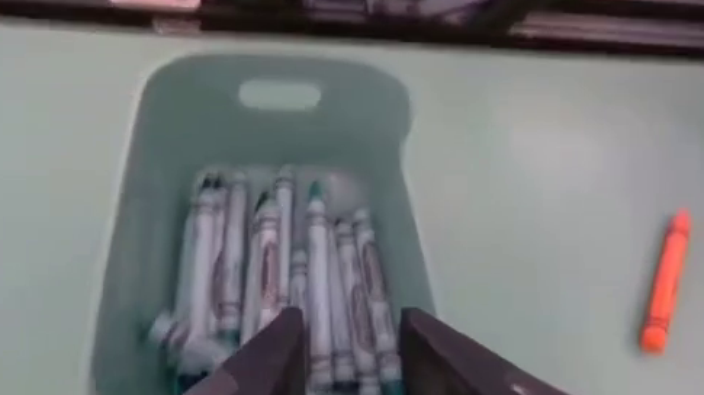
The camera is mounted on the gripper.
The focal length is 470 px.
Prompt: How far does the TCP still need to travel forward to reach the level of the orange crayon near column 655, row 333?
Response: 0.093 meters ahead.

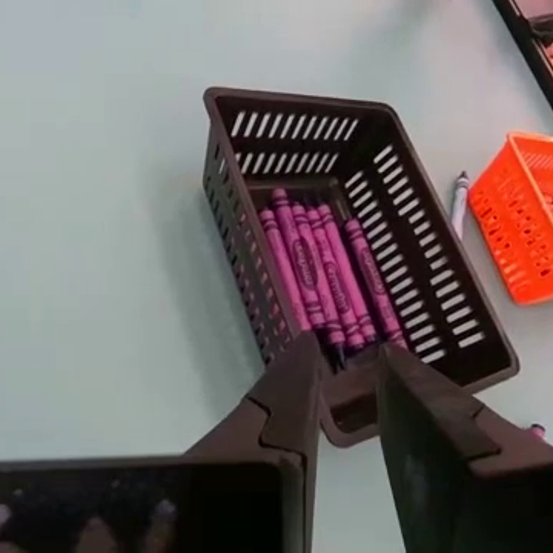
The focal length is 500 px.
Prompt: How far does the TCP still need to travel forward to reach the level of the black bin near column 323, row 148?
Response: 0.175 meters ahead.

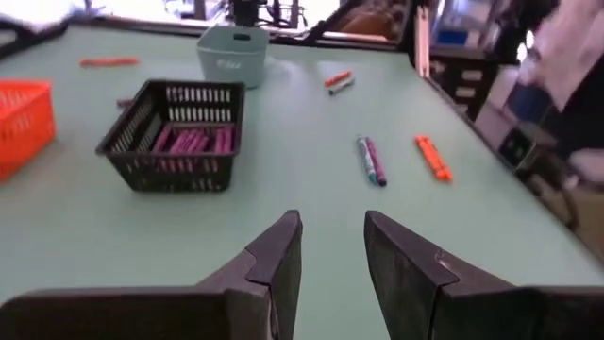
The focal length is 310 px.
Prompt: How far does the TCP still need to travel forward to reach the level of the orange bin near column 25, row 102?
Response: 0.198 meters ahead.

